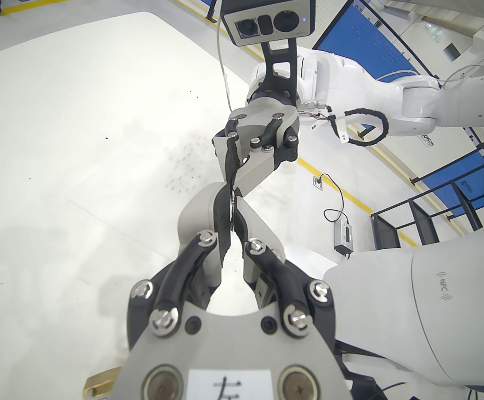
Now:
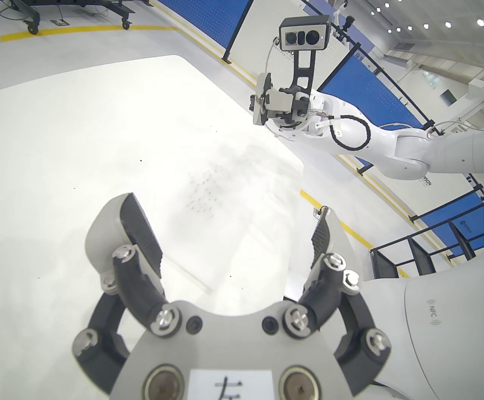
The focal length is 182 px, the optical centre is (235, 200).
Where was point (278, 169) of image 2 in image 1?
hidden
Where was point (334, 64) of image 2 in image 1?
[330, 16]
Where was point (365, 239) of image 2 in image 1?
[365, 204]
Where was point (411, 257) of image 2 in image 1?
[412, 219]
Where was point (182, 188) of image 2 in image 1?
[159, 165]
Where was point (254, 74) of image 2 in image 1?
hidden
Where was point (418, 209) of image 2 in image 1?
[419, 171]
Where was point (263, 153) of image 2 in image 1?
hidden
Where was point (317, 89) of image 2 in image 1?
[313, 46]
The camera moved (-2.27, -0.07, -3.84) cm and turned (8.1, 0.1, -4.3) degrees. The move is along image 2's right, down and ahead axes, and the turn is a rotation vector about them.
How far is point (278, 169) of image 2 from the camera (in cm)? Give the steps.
Same point in image 1: hidden, so can't triangulate
Estimated depth ≈ 56.0 cm
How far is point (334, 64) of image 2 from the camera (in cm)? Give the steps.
Same point in image 1: (330, 16)
Lens distortion: too large to triangulate
Estimated depth ≈ 244.1 cm
